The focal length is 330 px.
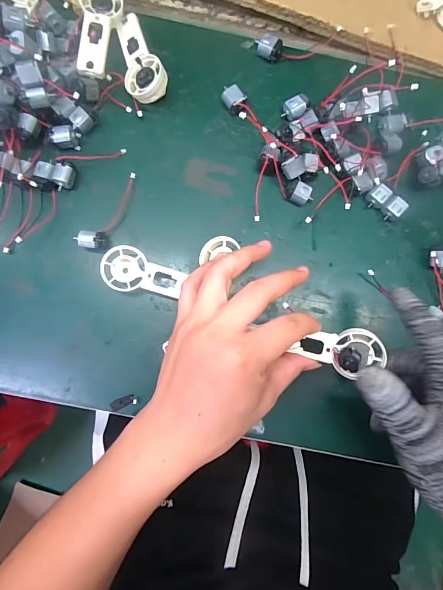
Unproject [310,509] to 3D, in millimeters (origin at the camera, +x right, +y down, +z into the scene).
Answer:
(107, 255, 401)

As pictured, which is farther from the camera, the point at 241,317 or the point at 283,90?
the point at 283,90

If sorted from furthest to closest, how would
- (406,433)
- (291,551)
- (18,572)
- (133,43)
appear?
(291,551)
(133,43)
(18,572)
(406,433)

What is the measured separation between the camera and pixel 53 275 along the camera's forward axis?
1.003 feet

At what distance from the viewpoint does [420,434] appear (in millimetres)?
217

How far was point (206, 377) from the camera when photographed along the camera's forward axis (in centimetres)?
21.8

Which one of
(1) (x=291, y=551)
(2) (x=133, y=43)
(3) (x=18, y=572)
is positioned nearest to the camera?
(3) (x=18, y=572)

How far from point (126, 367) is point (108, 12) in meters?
0.34

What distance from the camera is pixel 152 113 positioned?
32.5 centimetres

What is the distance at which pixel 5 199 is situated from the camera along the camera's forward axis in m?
0.31

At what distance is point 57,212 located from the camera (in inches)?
12.19

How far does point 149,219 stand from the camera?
12.54 inches

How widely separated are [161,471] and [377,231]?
0.29 metres

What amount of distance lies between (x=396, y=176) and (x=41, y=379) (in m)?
0.40

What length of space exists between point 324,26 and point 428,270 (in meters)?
0.26

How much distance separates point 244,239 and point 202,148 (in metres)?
0.10

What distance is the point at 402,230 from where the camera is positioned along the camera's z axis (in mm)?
333

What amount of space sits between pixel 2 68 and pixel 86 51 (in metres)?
0.07

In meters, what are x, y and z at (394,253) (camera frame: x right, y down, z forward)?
(0.173, -0.042, 0.331)

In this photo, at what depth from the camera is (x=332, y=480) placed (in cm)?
42.8

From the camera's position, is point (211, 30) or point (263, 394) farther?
point (211, 30)

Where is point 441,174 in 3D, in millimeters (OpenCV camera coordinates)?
(213, -117, 318)

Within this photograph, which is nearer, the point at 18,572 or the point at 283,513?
the point at 18,572
